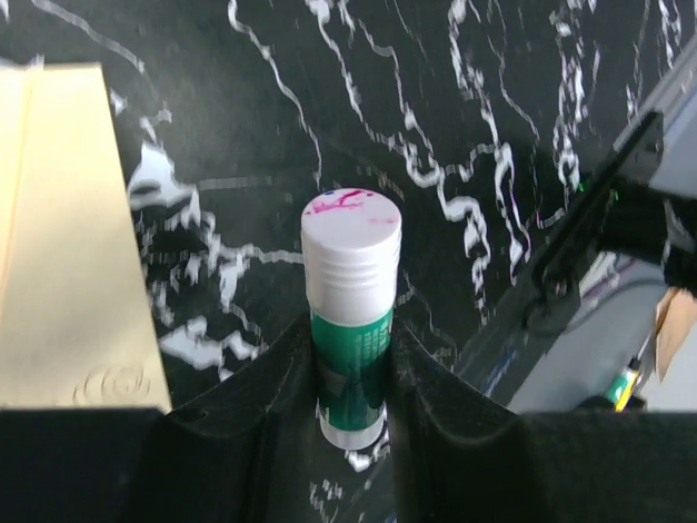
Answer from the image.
The range from the camera to the spot at x=432, y=414 is 0.071m.
In the real scene, the spot at x=432, y=414 and the spot at x=501, y=352 are separated by 0.335m, point to point.
Measured from the camera, the farther of the spot at x=501, y=352 and the spot at x=244, y=276 is the spot at x=501, y=352.
Looking through the camera, the spot at x=271, y=61 is about 0.176m away.
